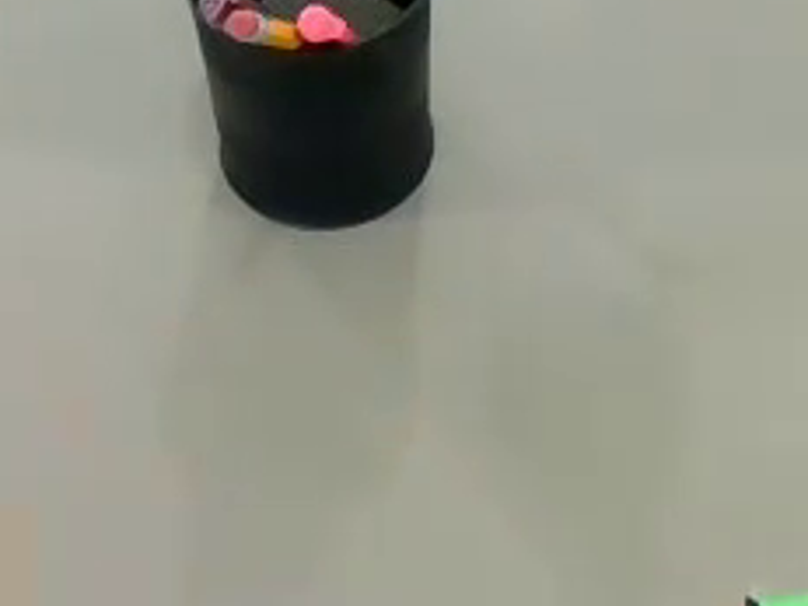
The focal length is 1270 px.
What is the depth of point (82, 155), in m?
0.484
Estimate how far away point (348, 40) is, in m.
0.372
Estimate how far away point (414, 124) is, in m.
0.436
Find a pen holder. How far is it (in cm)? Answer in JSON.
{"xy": [323, 124], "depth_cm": 40.8}
